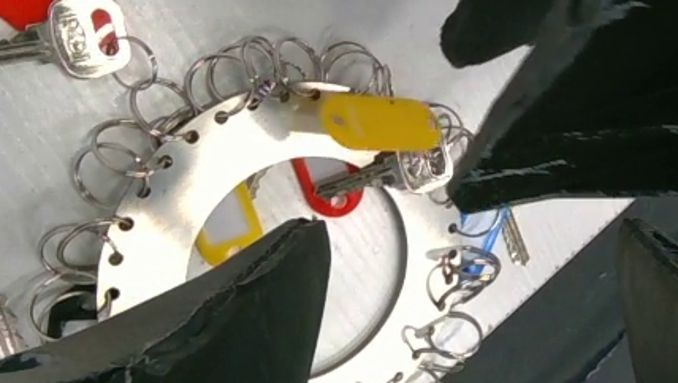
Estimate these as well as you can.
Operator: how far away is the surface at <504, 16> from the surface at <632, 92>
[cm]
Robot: Best guess: 7.9 cm.
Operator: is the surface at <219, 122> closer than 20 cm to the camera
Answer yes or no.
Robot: no
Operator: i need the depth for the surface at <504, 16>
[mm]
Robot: Its depth is about 218 mm.
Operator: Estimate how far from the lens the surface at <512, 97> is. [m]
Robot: About 0.159 m.
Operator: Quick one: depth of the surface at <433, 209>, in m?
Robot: Its depth is about 0.292 m.
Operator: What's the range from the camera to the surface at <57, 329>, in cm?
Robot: Looks like 24.4 cm.
